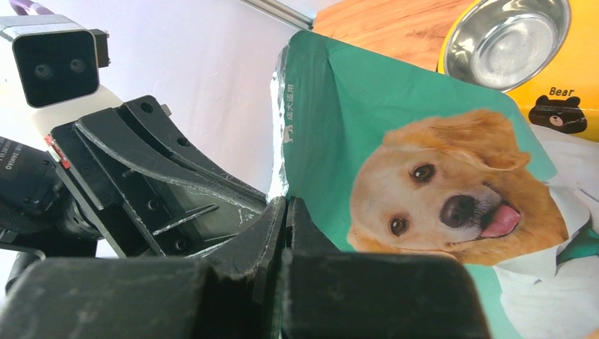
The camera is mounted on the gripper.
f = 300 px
Are the gripper fingertips closer than 0.05m to the pouch at <424, 176>? Answer yes or no. -> No
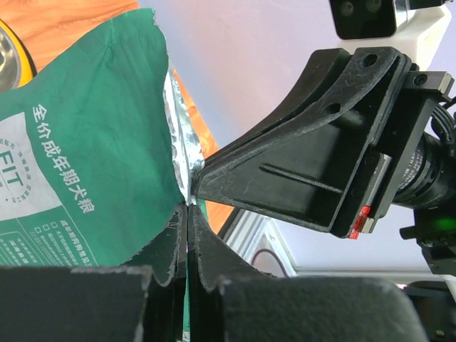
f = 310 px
Are the gripper fingertips closer than 0.04m to the pouch at <60, 142>? Answer yes or no. -> No
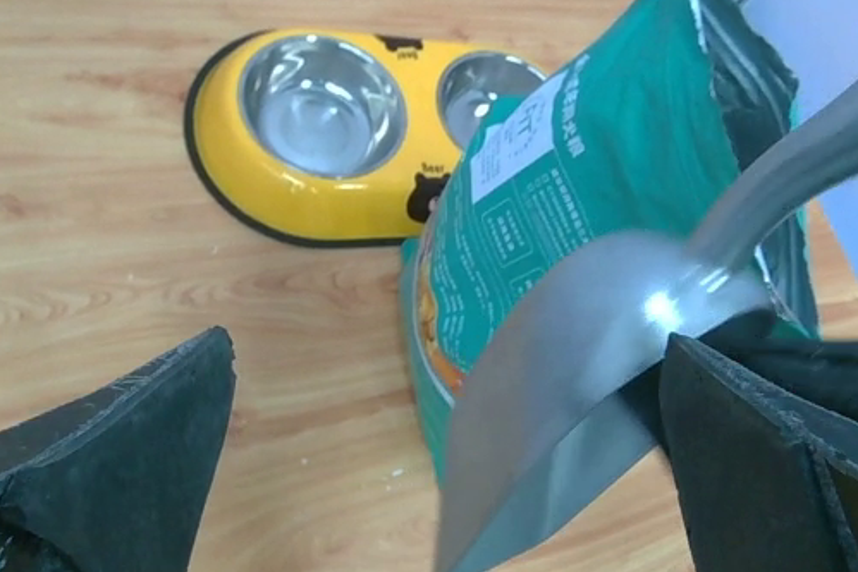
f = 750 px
Are the gripper fingertips closer than 0.03m to the grey scoop at <569, 378>? Answer yes or no. -> No
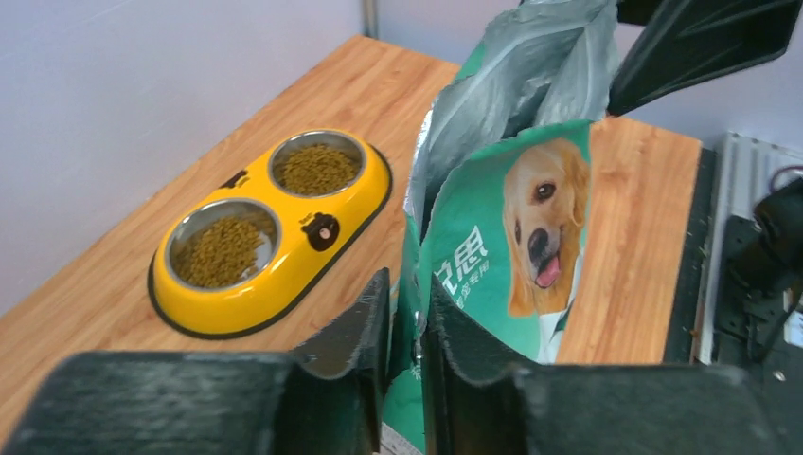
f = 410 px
Are the gripper fingertips closer than 0.9m to the yellow feeder at <256, 302>? Answer yes or no. -> Yes
